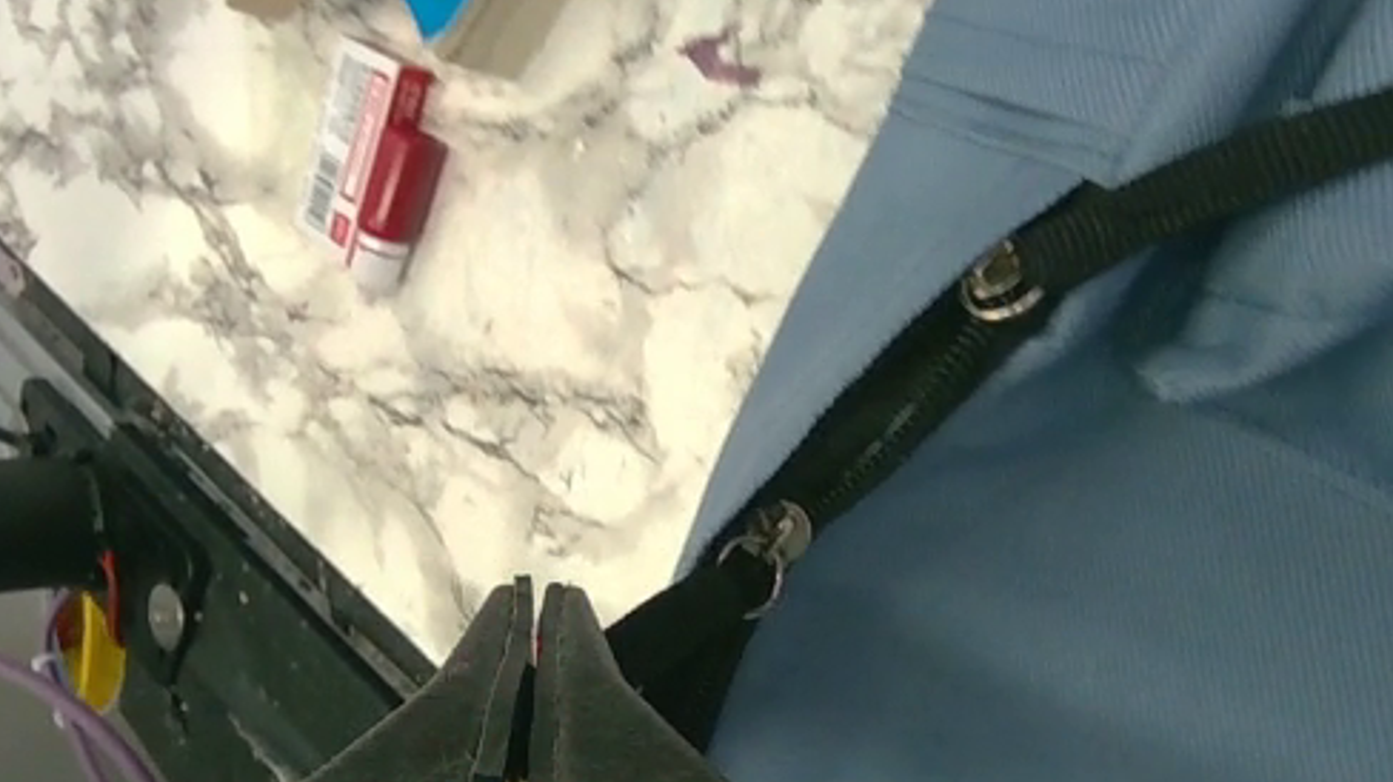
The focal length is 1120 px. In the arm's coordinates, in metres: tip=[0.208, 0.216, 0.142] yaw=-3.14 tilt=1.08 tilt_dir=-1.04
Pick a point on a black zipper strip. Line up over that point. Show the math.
Black zipper strip: pixel (1097, 224)
Where the gripper would land: (867, 560)
Offset right in the picture ≈ 0.054 m
Offset up in the picture ≈ 0.051 m
Picture right, in the arm's axes = (cos(yaw), sin(yaw)) = (cos(-3.14), sin(-3.14)) = (-1.000, -0.002)
Picture up, in the arm's axes = (-sin(yaw), cos(yaw)) = (0.002, -1.000)
Move = offset right * picture right + offset up * picture up = 0.054 * (-1.000, -0.002) + 0.051 * (0.002, -1.000) = (-0.054, -0.051) m
Goal = tip + move = (0.208, 0.216) + (-0.054, -0.051) = (0.154, 0.165) m
Distance to move = sqrt((-0.054)^2 + (-0.051)^2) = 0.074 m
Lined up to begin with (within 0.02 m)? 0.074 >= 0.02, so no
